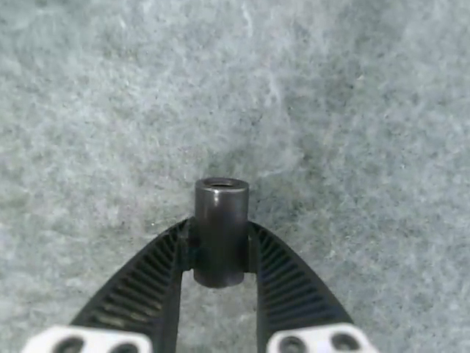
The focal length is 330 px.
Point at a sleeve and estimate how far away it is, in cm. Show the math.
Pixel: (221, 202)
Edge pixels: (195, 232), (247, 232)
Apparent span = 247 - 195 = 52 px
Physical span ≈ 1.9 cm
Distance = focal length × physical span / apparent span = 330 × 1.9 / 52 = 12.1 cm
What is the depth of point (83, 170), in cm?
13.2
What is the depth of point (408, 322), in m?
0.15
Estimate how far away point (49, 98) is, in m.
0.13
